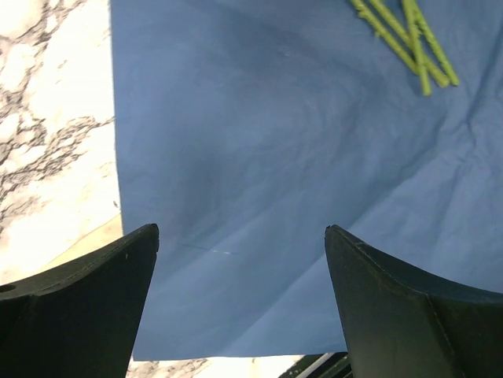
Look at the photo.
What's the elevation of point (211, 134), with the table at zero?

0.0 centimeters

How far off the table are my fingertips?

10.1 centimeters

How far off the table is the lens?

23.3 centimeters

